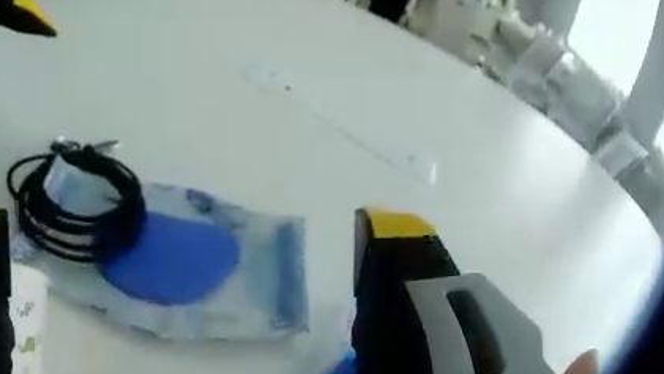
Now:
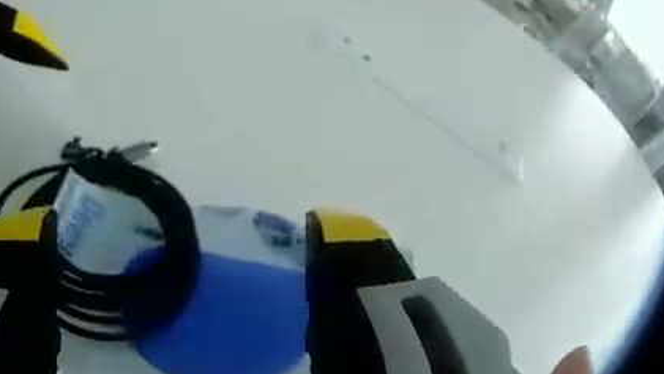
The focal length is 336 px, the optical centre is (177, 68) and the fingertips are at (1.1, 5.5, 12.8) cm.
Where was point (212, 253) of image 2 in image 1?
[155, 212]
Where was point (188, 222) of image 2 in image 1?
[138, 192]
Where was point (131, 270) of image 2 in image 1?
[99, 220]
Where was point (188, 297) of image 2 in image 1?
[137, 239]
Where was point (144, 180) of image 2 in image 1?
[109, 165]
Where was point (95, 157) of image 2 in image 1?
[75, 150]
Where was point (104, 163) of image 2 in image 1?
[82, 153]
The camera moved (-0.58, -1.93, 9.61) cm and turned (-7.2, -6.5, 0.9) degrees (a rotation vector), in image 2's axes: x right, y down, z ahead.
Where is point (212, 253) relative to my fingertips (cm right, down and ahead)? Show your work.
Same point in image 1: (155, 212)
Lens distortion: too large to triangulate
Depth: about 16.1 cm
Right of the camera: about 1.9 cm
Down from the camera: about 10.0 cm
Offset = (right, down, depth) - fingertips = (1.9, 10.0, 16.1) - (1.1, 5.5, 12.8) = (0.8, 4.5, 3.3) cm
Would the fingertips close on that exact spot? no
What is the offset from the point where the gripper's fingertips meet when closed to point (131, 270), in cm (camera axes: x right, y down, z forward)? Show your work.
Same point in image 1: (99, 220)
Lens distortion: too large to triangulate
Depth: about 15.0 cm
Right of the camera: about -2.4 cm
Down from the camera: about 10.5 cm
Offset = (right, down, depth) - fingertips = (-2.4, 10.5, 15.0) - (1.1, 5.5, 12.8) = (-3.5, 5.0, 2.2) cm
Would the fingertips close on that exact spot? no
